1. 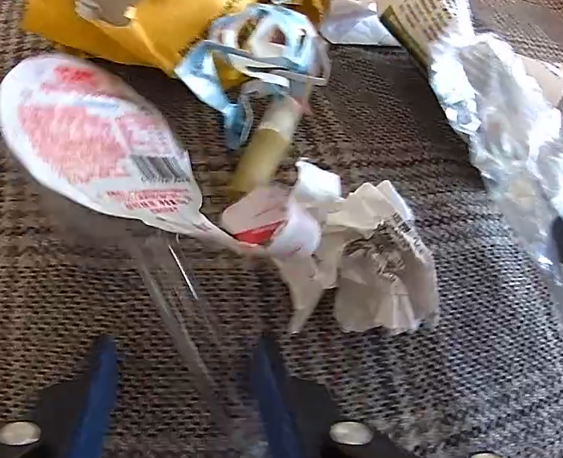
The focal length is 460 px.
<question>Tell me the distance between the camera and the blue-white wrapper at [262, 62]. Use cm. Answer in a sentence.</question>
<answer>The distance from the camera to the blue-white wrapper at [262, 62] is 14.6 cm.</answer>
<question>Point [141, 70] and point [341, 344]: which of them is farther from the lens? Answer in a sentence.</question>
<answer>From the camera's viewpoint, the farther of point [141, 70] and point [341, 344] is point [141, 70].</answer>
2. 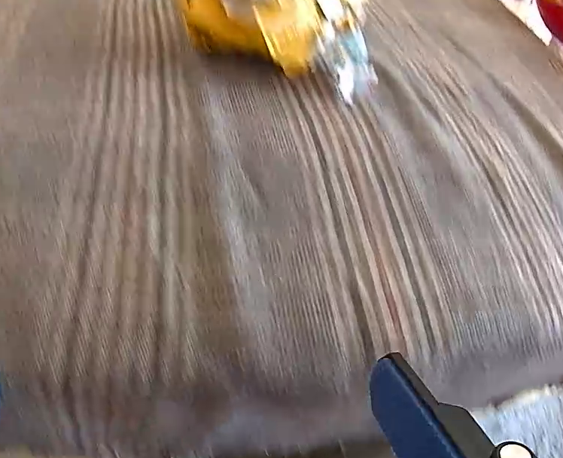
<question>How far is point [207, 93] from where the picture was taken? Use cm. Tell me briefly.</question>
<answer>The depth of point [207, 93] is 27.4 cm.</answer>
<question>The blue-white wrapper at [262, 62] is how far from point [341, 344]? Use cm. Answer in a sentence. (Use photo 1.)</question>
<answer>A straight line from point [341, 344] to the blue-white wrapper at [262, 62] would be 9.2 cm long.</answer>
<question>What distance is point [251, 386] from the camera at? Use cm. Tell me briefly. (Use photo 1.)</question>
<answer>Point [251, 386] lies at roughly 12.3 cm from the camera.</answer>
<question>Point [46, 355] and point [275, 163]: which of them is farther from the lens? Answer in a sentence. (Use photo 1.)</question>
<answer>Between point [275, 163] and point [46, 355], the one that lies farther from the camera is point [275, 163].</answer>
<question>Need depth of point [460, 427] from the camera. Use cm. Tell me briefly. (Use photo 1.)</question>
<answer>Point [460, 427] is at a depth of 12.9 cm.</answer>
